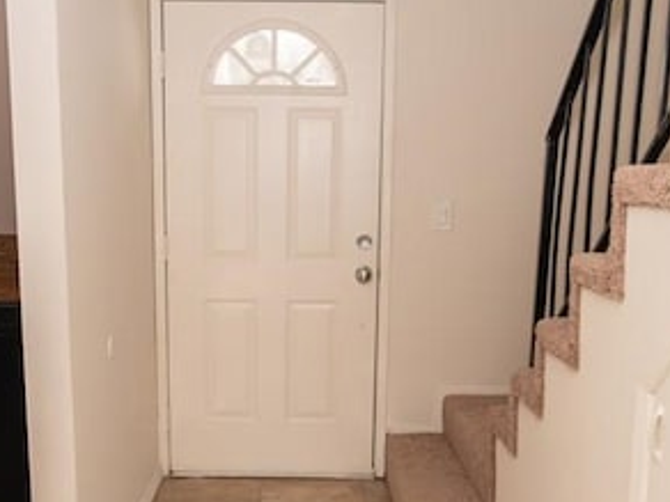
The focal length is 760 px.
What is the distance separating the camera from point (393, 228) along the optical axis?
3.41 m

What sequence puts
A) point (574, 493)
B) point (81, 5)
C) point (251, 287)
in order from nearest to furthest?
point (574, 493)
point (81, 5)
point (251, 287)

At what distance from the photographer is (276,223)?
3411mm

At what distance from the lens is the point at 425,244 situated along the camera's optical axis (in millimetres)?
3430

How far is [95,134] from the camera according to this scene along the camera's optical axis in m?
2.41

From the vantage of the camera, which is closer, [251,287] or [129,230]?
[129,230]

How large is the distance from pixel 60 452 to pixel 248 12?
2045mm

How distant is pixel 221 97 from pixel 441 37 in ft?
3.18

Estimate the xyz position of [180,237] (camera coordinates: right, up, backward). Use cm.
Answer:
(-69, 6, -339)

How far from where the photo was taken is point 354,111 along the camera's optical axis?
338cm

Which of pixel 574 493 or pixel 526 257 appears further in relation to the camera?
pixel 526 257

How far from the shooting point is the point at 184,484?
3398mm

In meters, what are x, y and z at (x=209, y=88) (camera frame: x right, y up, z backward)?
(-0.54, 0.70, -3.34)

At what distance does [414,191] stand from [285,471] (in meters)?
1.42

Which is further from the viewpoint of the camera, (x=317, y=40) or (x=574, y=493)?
(x=317, y=40)

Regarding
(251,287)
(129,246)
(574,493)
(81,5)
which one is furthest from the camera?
(251,287)

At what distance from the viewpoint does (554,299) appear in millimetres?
2670

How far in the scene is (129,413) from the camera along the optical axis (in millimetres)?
2854

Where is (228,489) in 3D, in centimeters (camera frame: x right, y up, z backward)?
(-48, -108, -335)

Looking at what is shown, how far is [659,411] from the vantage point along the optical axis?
1.38 metres

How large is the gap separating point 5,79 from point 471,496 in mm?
2534

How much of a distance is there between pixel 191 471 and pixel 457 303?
1.46m

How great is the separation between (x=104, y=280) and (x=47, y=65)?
30.0 inches
